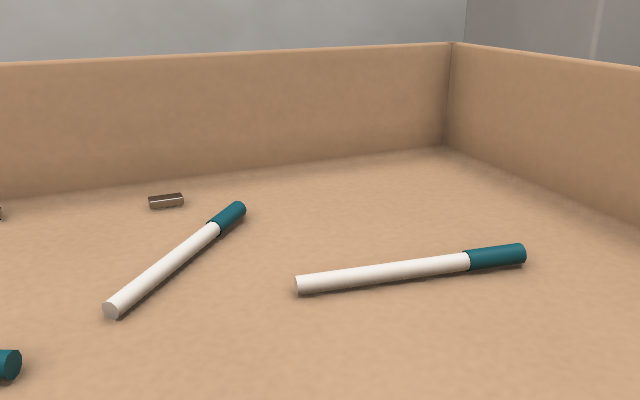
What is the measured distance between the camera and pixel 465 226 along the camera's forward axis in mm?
353

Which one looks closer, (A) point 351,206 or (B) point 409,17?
(A) point 351,206

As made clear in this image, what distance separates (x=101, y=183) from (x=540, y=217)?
12.74 inches

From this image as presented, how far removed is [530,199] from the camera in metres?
0.398

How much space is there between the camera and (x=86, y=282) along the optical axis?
0.288 m

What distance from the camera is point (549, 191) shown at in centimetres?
40.4

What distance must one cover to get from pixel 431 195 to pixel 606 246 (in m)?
0.125

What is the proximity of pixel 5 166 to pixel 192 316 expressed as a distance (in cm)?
22.1

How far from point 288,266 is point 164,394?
11.1cm

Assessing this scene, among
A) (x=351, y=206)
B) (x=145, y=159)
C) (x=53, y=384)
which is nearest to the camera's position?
(x=53, y=384)

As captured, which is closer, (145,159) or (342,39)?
(145,159)

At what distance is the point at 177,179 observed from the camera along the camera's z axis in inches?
17.04

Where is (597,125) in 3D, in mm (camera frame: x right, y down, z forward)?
(185, -50, 357)

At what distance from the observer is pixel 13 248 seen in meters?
0.326

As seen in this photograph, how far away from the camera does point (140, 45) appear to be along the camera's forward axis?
5.547ft

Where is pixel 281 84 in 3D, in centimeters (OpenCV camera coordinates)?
(-3.2, -9.5, 44.0)

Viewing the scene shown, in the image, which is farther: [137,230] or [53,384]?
[137,230]

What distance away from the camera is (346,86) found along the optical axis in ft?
1.518

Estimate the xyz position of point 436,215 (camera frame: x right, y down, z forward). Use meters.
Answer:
(0.081, 0.011, 0.371)

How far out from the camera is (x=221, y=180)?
17.37 inches

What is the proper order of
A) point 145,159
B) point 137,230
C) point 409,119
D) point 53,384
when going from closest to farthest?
point 53,384 < point 137,230 < point 145,159 < point 409,119

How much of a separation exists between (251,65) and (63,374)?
0.277 meters

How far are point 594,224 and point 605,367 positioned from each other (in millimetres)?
158
